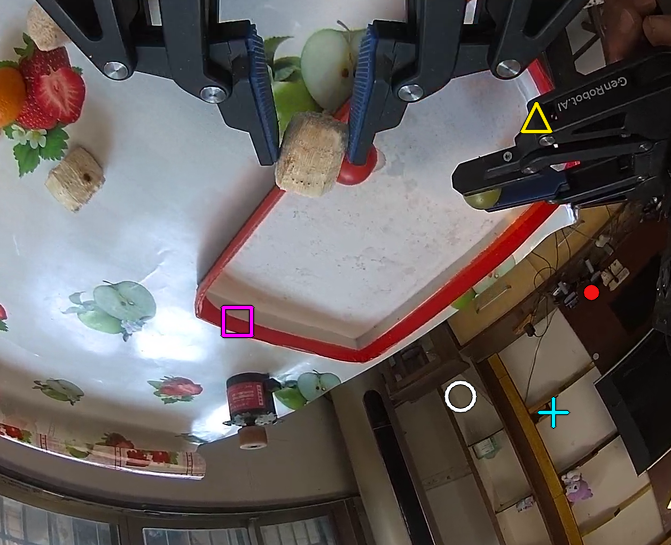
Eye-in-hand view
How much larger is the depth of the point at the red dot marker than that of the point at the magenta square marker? 1325mm
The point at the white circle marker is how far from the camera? 1911mm
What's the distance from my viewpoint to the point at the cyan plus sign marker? 1518mm
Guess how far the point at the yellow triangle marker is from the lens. 98mm
